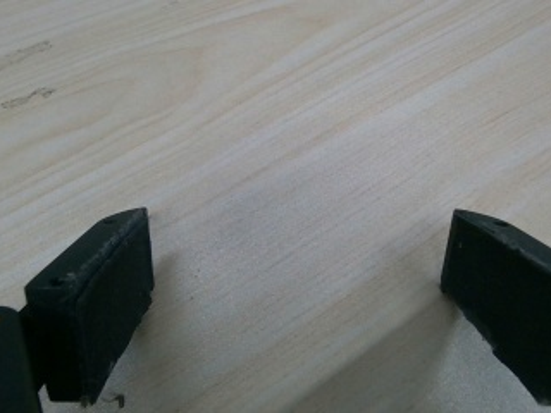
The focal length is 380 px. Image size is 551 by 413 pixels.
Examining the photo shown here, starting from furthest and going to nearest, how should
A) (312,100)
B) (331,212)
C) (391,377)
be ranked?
1. (312,100)
2. (331,212)
3. (391,377)

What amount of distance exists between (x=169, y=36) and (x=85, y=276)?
128 millimetres

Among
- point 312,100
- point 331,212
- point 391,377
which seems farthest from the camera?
point 312,100

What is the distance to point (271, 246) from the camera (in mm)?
116

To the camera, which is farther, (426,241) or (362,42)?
(362,42)

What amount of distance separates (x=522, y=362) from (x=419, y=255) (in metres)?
0.044

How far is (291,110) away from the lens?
5.55 inches

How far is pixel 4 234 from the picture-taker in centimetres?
10.1

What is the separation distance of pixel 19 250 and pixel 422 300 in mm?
114

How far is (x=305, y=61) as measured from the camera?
6.03 inches

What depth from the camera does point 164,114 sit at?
13.9 centimetres

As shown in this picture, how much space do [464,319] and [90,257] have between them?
3.49 inches

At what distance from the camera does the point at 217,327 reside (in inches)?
4.13

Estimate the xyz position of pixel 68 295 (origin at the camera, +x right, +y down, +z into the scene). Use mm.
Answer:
(-34, 15, 60)

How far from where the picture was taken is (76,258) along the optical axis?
0.069 metres

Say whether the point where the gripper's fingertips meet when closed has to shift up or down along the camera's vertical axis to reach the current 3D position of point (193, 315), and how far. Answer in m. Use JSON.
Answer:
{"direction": "down", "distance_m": 0.024}

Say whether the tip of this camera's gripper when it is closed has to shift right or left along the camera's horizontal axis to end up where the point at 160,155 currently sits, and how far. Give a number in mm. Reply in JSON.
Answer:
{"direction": "left", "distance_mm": 47}

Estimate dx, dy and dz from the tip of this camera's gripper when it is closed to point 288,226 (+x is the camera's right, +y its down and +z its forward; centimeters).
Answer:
(-0.2, -0.1, 0.5)

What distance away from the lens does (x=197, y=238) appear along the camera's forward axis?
11.7 cm

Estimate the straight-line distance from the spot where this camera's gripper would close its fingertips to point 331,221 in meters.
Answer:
0.013

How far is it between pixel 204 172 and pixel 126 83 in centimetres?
5.5

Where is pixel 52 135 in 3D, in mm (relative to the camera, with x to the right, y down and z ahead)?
(-82, -26, 135)

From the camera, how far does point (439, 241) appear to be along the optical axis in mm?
118

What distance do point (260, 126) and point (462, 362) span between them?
0.097 m

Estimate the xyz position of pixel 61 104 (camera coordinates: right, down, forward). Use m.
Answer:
(-0.083, -0.040, 0.142)

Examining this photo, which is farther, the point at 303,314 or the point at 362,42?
the point at 362,42

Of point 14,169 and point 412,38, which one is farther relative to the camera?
point 412,38
